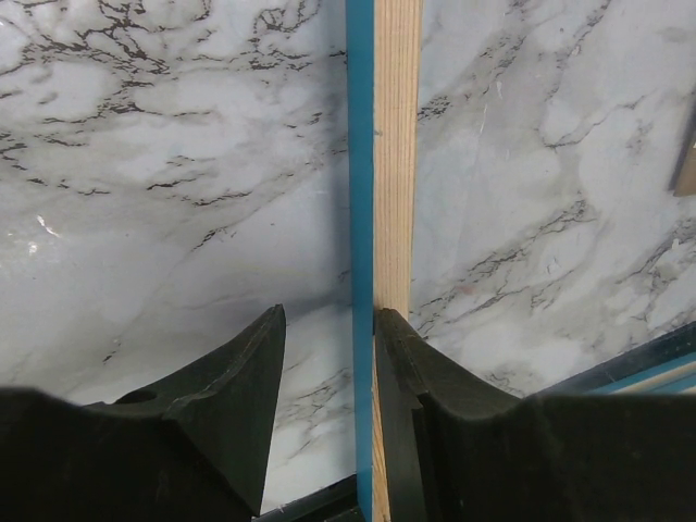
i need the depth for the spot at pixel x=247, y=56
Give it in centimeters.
Along the camera's viewing axis, the spot at pixel x=247, y=56 is 11.9 centimeters out.
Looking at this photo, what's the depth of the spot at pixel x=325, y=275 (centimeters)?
The distance from the camera to the spot at pixel x=325, y=275 is 16.0 centimeters.
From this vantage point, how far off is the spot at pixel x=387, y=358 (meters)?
The spot at pixel x=387, y=358 sits 0.104 meters from the camera.
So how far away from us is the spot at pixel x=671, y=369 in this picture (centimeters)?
Seen from the camera, the spot at pixel x=671, y=369 lies at a depth of 28.7 centimeters.
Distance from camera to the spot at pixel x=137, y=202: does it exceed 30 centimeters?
no
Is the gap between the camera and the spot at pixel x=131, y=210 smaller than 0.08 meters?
no
